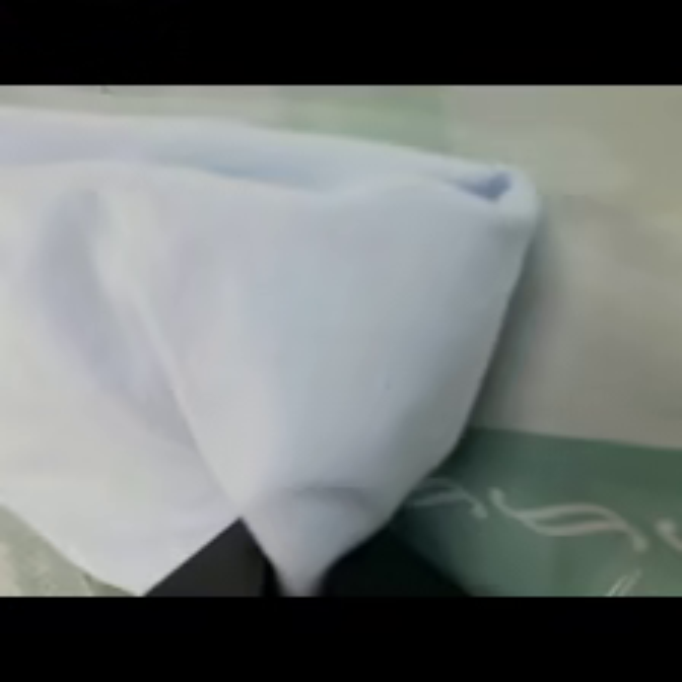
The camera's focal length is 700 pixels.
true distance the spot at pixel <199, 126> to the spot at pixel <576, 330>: 11.1 centimeters.
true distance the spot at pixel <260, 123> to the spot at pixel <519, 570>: 12.1 centimeters.
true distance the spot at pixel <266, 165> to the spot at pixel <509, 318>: 7.0 centimeters.
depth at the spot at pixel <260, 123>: 16.8 centimeters.
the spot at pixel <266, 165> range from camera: 17.0 centimeters.
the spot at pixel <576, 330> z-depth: 12.8 centimeters.
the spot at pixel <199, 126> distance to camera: 18.3 centimeters.
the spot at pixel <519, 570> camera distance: 15.8 centimeters.
